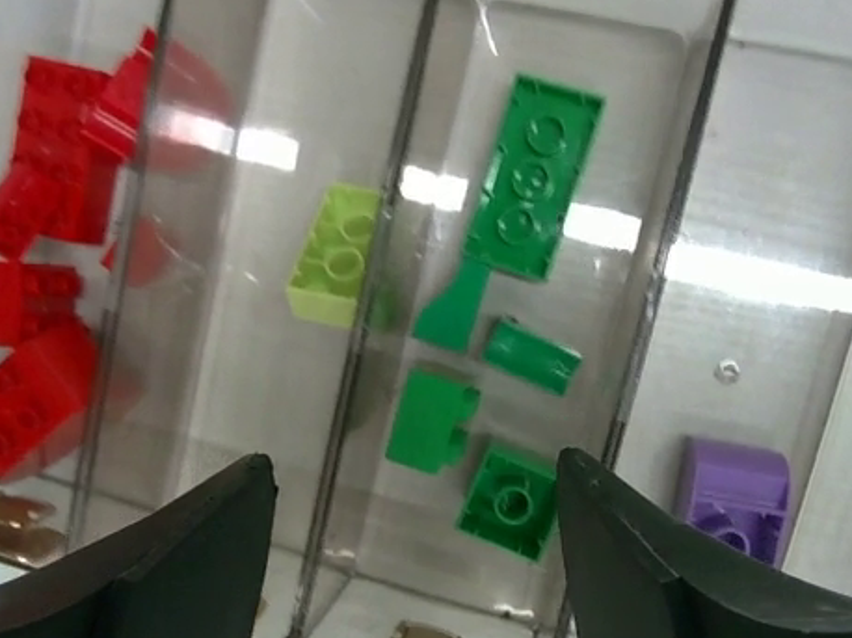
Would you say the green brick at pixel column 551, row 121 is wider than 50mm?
No

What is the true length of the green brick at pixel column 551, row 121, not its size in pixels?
Approximately 64mm

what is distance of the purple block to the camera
Approximately 242mm

